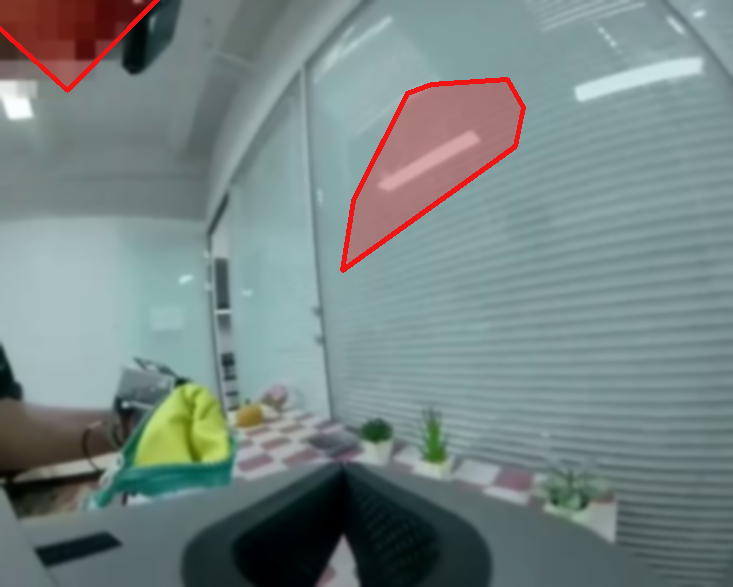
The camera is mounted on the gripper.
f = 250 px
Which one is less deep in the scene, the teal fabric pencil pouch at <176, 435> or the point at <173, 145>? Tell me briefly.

The closer one is the teal fabric pencil pouch at <176, 435>.

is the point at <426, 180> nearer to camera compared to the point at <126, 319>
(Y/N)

Y

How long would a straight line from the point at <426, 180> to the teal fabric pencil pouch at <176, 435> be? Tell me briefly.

Approximately 63.3 centimeters.

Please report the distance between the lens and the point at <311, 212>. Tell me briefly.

Roughly 88.9 centimeters.

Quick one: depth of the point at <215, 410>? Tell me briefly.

Close to 16.0 centimeters.

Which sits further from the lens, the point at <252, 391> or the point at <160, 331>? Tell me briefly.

Farther: the point at <160, 331>

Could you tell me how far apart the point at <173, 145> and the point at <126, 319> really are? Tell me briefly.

They're about 195.5 centimeters apart.

